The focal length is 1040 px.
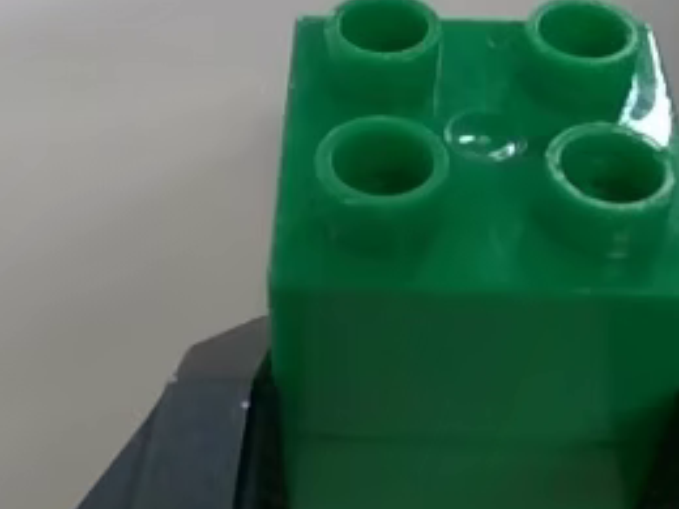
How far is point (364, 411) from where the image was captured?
86 mm

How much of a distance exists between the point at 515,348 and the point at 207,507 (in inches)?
1.05

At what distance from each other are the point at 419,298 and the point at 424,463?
2.0cm

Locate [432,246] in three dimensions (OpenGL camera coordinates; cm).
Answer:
(0.7, 0.1, -7.9)

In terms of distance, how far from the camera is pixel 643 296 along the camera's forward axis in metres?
0.075

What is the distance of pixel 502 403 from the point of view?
0.084 m

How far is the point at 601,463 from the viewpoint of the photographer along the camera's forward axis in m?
0.088

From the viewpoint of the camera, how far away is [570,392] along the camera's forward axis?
0.270ft

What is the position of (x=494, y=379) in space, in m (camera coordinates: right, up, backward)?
(0.012, -0.010, -0.082)

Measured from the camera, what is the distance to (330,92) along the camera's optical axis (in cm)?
9.1

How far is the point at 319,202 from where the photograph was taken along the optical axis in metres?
0.078

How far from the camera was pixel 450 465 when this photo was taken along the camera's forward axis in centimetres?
9.0

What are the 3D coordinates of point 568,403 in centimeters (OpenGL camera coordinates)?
(1.9, -1.2, -8.3)

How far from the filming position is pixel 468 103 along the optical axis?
0.090 meters
